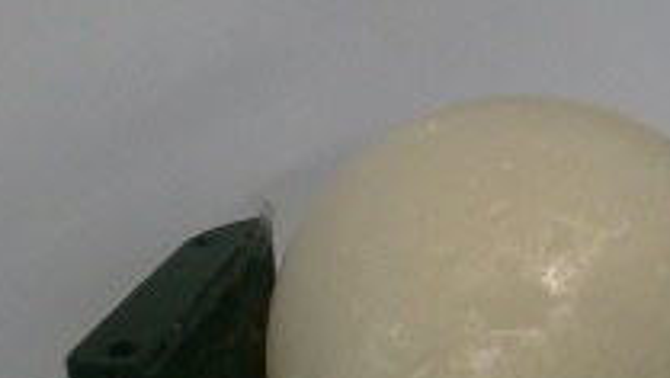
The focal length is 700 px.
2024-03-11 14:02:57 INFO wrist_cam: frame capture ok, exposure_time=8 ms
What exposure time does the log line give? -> 8 ms
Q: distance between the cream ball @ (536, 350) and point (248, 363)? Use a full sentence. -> The distance from the cream ball @ (536, 350) to point (248, 363) is 0.036 m.
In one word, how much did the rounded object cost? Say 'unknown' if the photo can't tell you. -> Unknown
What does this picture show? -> A large, rounded, cream-coloured object with a slightly shiny surface sits beside a dark gripper finger, against a plain grey background.
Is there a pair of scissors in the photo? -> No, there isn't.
